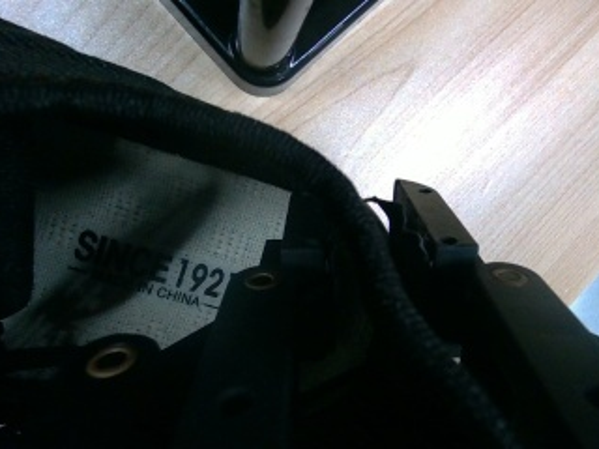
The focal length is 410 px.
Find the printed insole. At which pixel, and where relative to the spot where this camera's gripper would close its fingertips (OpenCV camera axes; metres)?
[160, 244], offset (-0.054, 0.010, 0.017)

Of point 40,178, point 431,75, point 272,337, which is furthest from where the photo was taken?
point 431,75

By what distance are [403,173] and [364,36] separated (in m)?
0.05

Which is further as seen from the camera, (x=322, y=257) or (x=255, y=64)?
(x=255, y=64)

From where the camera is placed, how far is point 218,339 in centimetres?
6.5

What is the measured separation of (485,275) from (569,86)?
131mm

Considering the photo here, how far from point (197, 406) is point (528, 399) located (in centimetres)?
4.4

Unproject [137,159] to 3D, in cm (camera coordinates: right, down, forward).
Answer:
(-4.5, -1.8, 11.9)

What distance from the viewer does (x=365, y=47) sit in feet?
0.48

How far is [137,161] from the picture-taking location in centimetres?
11.9

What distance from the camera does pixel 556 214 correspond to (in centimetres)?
16.4

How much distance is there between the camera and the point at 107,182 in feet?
0.39

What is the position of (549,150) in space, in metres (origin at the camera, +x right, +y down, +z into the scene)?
(0.104, -0.031, 0.161)

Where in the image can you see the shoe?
(122,120)

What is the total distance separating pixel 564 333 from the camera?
0.06 metres

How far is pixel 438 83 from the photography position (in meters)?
0.15

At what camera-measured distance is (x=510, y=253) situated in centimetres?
16.2

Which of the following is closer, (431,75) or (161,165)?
(161,165)
